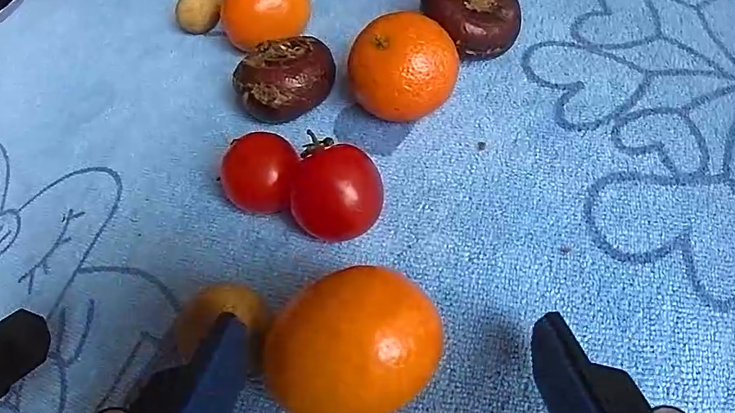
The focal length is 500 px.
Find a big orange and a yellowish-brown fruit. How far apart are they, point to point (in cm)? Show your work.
Big orange: at (352, 349), depth ≈ 10.4 cm
Yellowish-brown fruit: at (197, 10), depth ≈ 23.4 cm
Difference across the image ≈ 15.5 cm
Depth difference = 23.4 − 10.4 = 13.0 cm
Distance = √(difference across the image² + depth difference²) = √(15.5² + 13.0²) = 20.2 cm
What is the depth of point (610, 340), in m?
0.123
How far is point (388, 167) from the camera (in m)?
0.172
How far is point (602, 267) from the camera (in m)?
0.136
